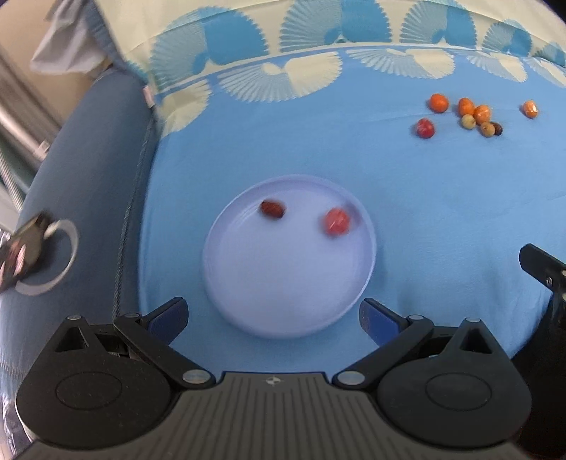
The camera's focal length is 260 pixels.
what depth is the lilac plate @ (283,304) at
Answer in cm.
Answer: It's 28.1 cm away.
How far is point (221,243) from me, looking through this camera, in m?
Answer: The camera is 0.323 m from point (221,243).
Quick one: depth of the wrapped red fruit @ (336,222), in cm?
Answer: I'd estimate 29.1 cm.
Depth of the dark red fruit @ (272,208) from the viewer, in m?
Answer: 0.326 m from the camera.
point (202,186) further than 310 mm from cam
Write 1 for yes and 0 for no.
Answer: 1
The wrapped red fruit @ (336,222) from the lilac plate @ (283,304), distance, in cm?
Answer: About 11.0 cm.
